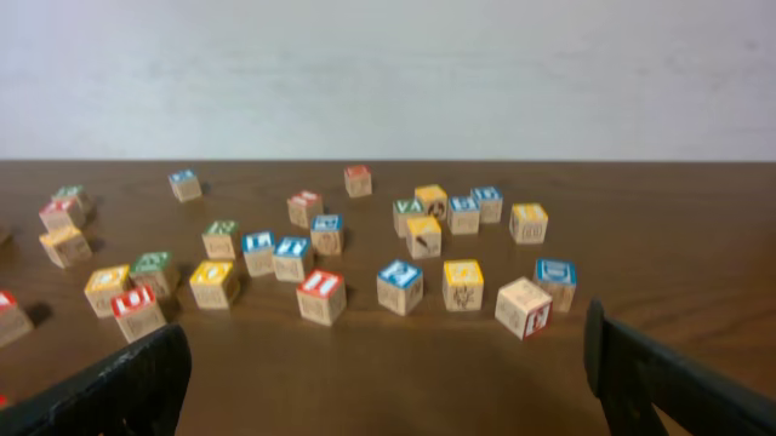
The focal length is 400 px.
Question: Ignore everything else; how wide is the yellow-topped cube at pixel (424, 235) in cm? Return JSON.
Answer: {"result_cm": 3.2}

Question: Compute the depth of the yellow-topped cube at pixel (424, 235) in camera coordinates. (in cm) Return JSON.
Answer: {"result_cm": 38.3}

